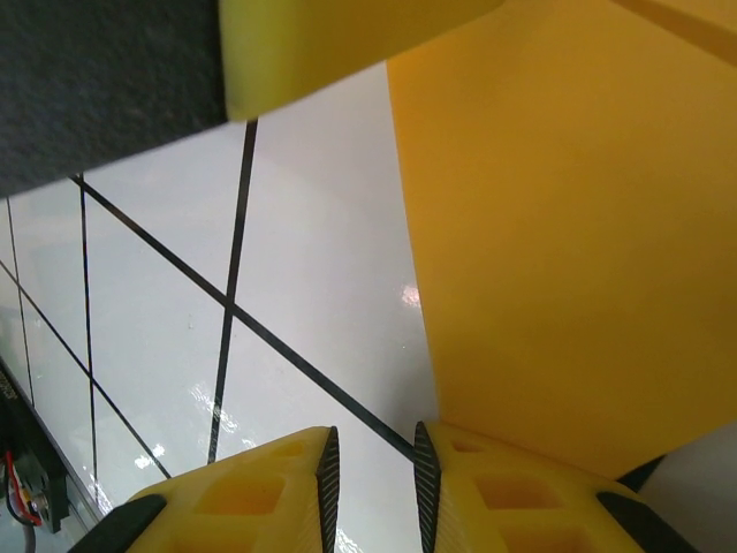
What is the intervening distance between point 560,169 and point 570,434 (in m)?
0.041

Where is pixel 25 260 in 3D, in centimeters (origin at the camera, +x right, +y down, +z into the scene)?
(-19.4, -1.2, 25.5)

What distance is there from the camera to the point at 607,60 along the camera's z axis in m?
0.060

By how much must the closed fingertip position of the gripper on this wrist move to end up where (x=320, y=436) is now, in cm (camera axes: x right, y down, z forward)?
(-1.1, -0.6, -0.9)

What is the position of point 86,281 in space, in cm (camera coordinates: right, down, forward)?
(-12.6, 0.0, 20.2)

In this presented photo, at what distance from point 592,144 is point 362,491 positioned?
9.2 cm

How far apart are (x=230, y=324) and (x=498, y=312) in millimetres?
84

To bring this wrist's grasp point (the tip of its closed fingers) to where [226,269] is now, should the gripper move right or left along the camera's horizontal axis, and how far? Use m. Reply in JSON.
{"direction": "left", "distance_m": 0.042}

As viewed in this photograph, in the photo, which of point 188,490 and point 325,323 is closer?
point 188,490

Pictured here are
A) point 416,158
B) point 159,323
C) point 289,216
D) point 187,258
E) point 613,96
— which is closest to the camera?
point 613,96

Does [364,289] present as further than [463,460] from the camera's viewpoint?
Yes

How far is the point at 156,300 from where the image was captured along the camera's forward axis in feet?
0.526

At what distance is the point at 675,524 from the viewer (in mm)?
67

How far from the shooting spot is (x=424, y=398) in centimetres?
9.3

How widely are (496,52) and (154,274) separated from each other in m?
0.132

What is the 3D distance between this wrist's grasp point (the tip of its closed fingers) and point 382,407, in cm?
1.0

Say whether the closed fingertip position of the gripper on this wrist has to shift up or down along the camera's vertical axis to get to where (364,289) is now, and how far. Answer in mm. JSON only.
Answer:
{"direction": "up", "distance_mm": 33}

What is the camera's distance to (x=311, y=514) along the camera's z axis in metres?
0.068

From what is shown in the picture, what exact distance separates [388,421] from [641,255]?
0.062m

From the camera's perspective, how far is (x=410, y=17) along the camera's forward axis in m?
0.041

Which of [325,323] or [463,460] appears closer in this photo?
[463,460]

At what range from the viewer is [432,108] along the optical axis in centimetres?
7.7

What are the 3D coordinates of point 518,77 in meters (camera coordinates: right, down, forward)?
(0.023, -0.030, 0.067)

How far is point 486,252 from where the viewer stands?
0.075 meters

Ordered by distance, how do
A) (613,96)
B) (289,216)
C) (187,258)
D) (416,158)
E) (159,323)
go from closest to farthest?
(613,96) < (416,158) < (289,216) < (187,258) < (159,323)

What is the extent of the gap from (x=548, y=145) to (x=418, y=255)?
3.0 cm

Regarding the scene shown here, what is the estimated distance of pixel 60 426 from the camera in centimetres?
28.5
